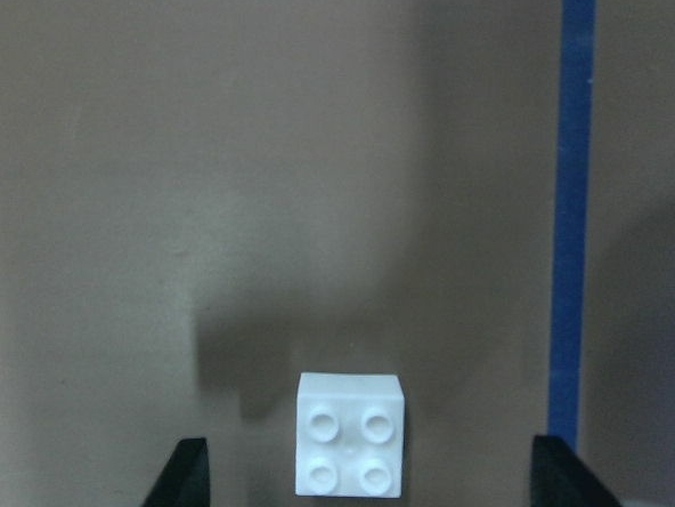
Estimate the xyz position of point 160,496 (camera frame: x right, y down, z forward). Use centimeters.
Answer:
(-3.8, 5.2, 11.4)

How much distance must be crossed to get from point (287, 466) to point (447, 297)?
0.079 metres

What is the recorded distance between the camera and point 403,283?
0.171 m

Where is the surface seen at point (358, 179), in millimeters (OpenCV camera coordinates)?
(7, -23, 167)

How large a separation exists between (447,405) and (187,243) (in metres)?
0.101

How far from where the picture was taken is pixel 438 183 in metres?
0.167

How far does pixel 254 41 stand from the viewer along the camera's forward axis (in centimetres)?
16.3

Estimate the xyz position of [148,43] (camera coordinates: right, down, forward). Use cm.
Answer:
(-5.9, -6.5, 16.4)

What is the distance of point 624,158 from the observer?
16.6 centimetres

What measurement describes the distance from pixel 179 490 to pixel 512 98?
0.142 meters

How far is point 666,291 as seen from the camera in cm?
17.0

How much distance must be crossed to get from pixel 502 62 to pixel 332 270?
3.26 inches

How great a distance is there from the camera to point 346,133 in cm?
16.6

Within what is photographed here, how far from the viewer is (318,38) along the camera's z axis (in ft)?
0.533

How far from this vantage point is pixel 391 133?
165 millimetres

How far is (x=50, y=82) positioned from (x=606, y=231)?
0.596ft

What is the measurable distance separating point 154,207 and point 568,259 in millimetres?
134

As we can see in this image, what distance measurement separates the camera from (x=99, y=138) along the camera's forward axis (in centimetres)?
16.8
